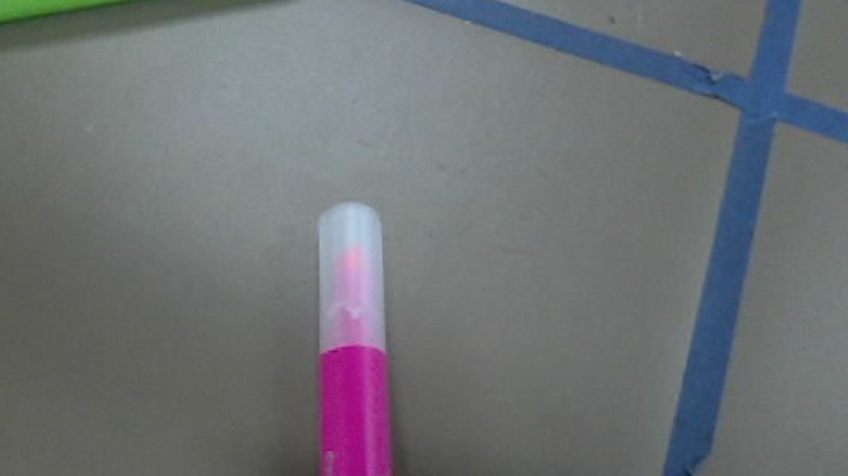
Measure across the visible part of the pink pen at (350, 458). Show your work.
Actual size ≈ 1.5 cm
Endpoints: (321, 459), (390, 458)
Size in the image = √((390 - 321)² + (459 - 458)²) = 69 px
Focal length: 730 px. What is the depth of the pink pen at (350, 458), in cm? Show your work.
Distance from the camera = focal length · actual size / size in the image = 730 · 1.5 / 69 = 15.9 cm
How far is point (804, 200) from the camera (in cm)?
19.5
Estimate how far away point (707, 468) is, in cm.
17.2
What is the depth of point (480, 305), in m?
0.18
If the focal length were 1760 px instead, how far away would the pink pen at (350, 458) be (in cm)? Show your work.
Distance from the camera = focal length · actual size / size in the image = 1760 · 1.5 / 69 = 38.3 cm
